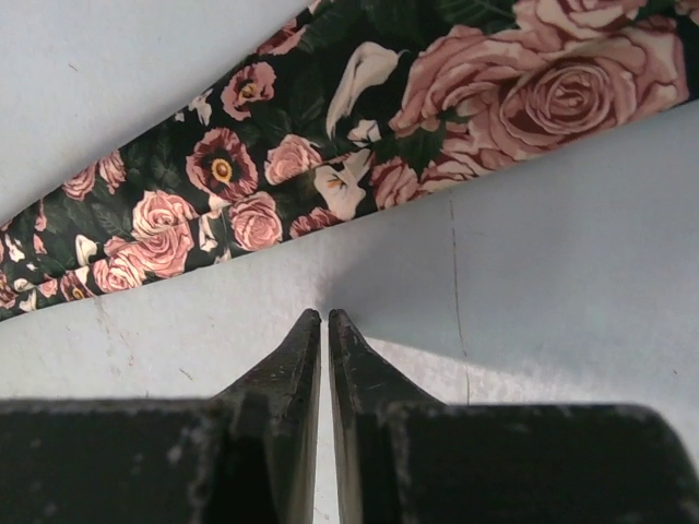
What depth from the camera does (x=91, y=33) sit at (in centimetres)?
14.9

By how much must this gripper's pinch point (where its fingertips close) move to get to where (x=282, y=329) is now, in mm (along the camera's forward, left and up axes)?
(15, 15, -5)

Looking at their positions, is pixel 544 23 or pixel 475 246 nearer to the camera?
pixel 544 23

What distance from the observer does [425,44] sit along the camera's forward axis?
97 mm

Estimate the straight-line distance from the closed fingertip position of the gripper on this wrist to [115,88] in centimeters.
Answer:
10.4

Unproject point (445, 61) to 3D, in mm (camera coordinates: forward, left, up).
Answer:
(96, -19, 41)

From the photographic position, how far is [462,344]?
13.5 cm

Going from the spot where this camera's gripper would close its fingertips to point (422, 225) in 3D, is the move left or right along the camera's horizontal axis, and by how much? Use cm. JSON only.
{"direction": "right", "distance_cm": 2.8}

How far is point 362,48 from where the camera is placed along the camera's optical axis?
103 mm

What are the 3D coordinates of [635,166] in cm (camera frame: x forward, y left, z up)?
(10.0, -5.9, 2.0)

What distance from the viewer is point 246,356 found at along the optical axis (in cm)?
17.8

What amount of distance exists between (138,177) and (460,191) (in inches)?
3.90

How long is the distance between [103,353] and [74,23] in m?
0.148

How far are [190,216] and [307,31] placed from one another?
0.066m

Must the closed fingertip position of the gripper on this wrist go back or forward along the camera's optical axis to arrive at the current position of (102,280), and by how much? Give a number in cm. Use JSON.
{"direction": "forward", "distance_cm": 3.4}

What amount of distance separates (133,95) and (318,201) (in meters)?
0.078

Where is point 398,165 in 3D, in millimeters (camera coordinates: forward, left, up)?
(113, -11, 23)

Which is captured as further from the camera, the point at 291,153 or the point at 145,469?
the point at 291,153

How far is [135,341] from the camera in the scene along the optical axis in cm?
20.8

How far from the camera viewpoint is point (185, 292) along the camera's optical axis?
0.588 ft

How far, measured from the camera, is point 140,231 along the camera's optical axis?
6.13 inches

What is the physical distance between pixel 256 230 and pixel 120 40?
0.249ft

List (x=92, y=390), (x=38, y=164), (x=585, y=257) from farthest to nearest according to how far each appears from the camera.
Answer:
(x=92, y=390) > (x=38, y=164) > (x=585, y=257)

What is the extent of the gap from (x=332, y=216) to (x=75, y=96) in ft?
0.367

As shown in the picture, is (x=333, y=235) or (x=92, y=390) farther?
(x=92, y=390)

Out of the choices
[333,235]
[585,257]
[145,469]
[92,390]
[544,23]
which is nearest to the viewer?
[145,469]

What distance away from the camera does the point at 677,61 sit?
0.084 meters
